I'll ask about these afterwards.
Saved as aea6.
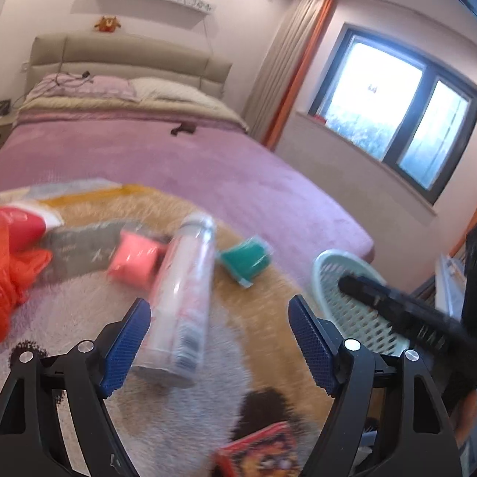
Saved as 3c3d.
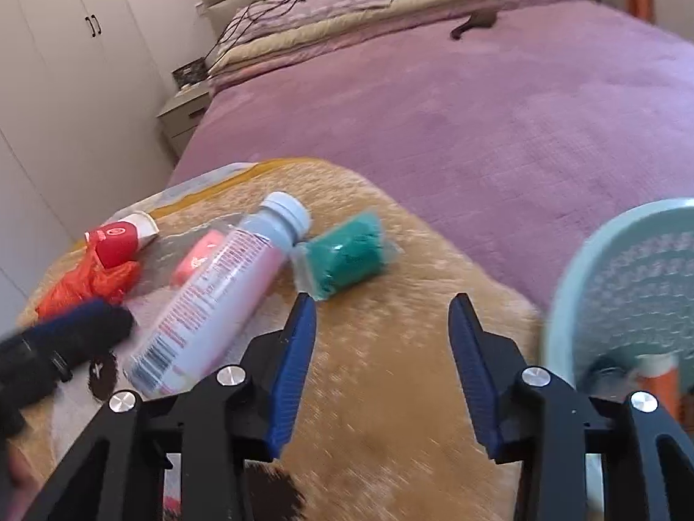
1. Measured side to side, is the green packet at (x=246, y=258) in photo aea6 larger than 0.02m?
yes
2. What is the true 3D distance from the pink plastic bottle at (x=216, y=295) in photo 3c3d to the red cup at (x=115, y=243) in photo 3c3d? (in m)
Looks like 0.176m.
